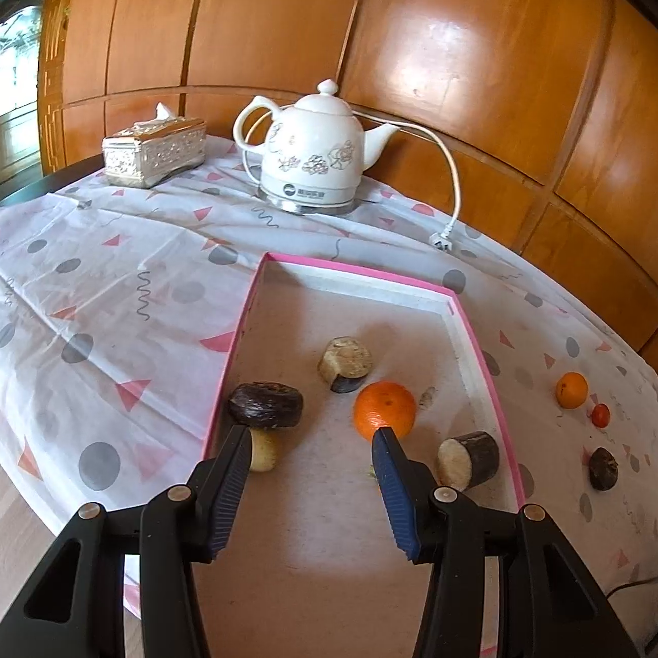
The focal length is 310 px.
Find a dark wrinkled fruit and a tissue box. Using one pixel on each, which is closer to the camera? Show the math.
Dark wrinkled fruit: pixel (255, 404), depth ≈ 15.8 cm
Tissue box: pixel (144, 153), depth ≈ 36.9 cm
Compare the depths: 15.8 < 36.9
Closer: dark wrinkled fruit
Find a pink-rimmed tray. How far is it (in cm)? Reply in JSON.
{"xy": [311, 574], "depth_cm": 13.3}
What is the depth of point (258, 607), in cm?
11.5
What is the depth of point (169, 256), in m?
0.289
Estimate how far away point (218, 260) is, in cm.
29.6
